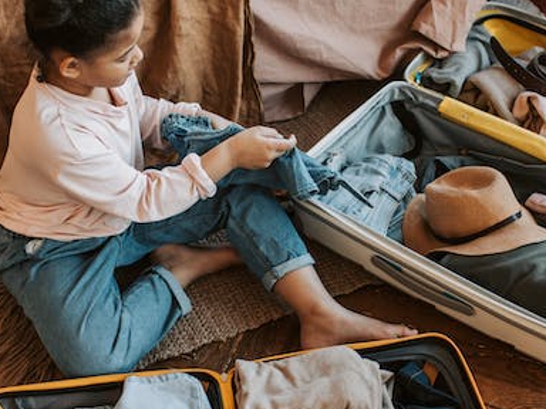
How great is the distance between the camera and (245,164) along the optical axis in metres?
1.17

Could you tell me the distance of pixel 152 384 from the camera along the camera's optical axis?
1.10 meters

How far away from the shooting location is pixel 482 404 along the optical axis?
1.11 meters

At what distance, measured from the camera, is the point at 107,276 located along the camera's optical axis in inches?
47.3

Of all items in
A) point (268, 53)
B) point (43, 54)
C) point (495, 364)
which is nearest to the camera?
point (43, 54)

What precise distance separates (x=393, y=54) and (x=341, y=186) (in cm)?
34

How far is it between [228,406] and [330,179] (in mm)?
374

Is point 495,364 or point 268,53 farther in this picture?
point 268,53

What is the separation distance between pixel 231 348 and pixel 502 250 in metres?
0.42

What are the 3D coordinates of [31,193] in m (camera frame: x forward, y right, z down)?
(1.14, -0.32, -0.01)

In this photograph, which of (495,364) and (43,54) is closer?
(43,54)

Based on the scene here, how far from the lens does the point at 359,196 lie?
1325mm

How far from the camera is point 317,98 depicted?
1637mm

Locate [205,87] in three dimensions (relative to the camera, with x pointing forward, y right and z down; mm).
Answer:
(1452, -114, -199)

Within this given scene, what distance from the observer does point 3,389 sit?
1093 millimetres

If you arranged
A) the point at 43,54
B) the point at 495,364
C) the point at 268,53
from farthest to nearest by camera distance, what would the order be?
the point at 268,53
the point at 495,364
the point at 43,54

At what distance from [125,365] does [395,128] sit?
0.63 m

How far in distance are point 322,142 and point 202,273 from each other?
0.28 meters

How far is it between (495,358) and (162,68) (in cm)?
68

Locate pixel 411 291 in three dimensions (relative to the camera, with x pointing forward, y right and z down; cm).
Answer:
(127, 21, 13)

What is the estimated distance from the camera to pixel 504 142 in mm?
1400

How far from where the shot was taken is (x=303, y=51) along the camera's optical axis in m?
1.46

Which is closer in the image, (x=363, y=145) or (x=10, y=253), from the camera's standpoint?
(x=10, y=253)
